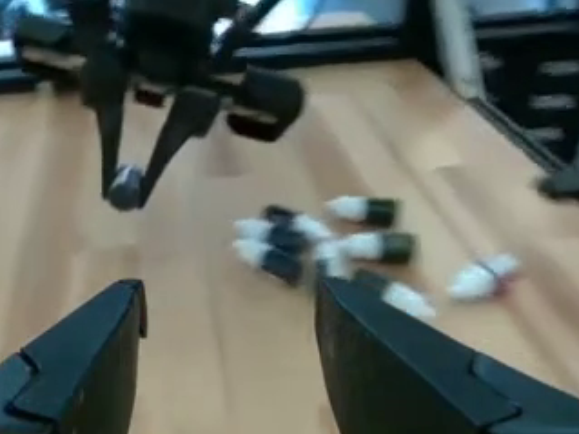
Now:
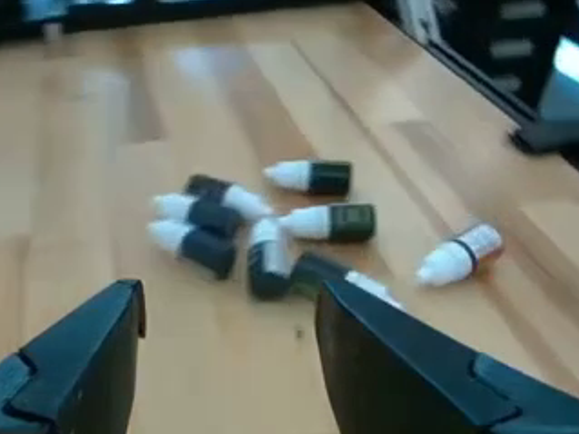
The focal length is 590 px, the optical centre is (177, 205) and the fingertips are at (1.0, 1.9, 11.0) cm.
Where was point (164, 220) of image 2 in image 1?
[244, 239]
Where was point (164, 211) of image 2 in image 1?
[244, 232]
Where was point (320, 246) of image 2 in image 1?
[371, 264]
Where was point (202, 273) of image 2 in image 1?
[275, 282]
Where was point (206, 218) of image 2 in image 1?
[278, 239]
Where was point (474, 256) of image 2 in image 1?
[498, 278]
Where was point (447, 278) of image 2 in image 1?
[474, 294]
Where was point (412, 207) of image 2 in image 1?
[449, 238]
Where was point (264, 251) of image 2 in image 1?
[325, 267]
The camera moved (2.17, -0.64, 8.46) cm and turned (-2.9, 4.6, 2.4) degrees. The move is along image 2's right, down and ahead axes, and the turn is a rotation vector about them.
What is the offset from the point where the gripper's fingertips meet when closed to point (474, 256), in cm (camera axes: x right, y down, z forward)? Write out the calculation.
Same point in image 1: (498, 278)
Lens distortion: small
Without the rotation = (498, 278) rotated by (2.9, -4.6, -2.4) degrees = (440, 234)
Shift in x = 440 - 474 = -34 px
Pixels from centre = 440 - 177 = 263 px
Depth = (focal length * move right - pixels from centre * move ahead) / shift = (590 * 2.17 - 263 * 8.46) / (-34) = (1280.3 - 2224.98) / (-34) = -944.68 / (-34) = 27.8 cm
Right of the camera = (x - centre x) * depth / focal length = (474 - 177) * 27.8 / 590 = 14.0 cm
Down from the camera = (y - centre y) * depth / focal length = (256 - 205) * 27.8 / 590 = 2.4 cm
Offset = (right, down, depth) - fingertips = (14.0, 2.4, 27.8) - (1.0, 1.9, 11.0) = (13.0, 0.5, 16.8) cm
Between the fingers? no
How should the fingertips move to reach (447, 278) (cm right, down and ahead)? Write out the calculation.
Same point in image 1: (474, 294)
Lens distortion: small
Without the rotation = (474, 294) rotated by (2.9, -4.6, -2.4) degrees = (418, 250)
Shift in x = 418 - 447 = -29 px
Pixels from centre = 418 - 177 = 241 px
Depth = (focal length * move right - pixels from centre * move ahead) / shift = (590 * 2.17 - 241 * 8.46) / (-29) = (1280.3 - 2038.86) / (-29) = -758.56 / (-29) = 26.2 cm
Right of the camera = (x - centre x) * depth / focal length = (447 - 177) * 26.2 / 590 = 12.0 cm
Down from the camera = (y - centre y) * depth / focal length = (278 - 205) * 26.2 / 590 = 3.2 cm
Offset = (right, down, depth) - fingertips = (12.0, 3.2, 26.2) - (1.0, 1.9, 11.0) = (11.0, 1.3, 15.2) cm
Between the fingers? no
